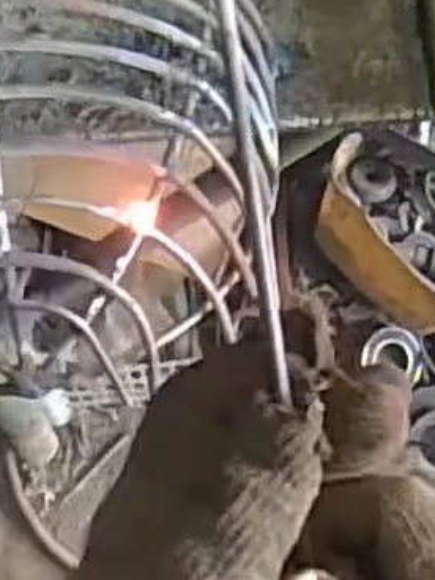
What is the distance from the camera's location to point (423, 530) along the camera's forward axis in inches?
11.59

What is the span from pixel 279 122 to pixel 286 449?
9.66 inches

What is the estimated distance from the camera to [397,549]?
29.4cm

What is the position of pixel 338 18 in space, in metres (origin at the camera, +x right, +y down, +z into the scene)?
(0.065, -0.146, 0.528)

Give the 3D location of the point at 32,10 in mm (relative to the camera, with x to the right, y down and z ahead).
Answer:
(-95, -144, 515)

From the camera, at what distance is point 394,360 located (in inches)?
50.63

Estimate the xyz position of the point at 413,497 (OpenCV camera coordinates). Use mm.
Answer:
(58, 60, 298)

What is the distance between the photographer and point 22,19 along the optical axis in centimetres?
51.4

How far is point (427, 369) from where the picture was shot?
4.258ft

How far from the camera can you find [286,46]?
0.513 metres

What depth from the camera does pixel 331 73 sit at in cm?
51.3

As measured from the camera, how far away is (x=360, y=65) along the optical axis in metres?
0.509

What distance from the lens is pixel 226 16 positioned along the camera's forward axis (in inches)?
10.39
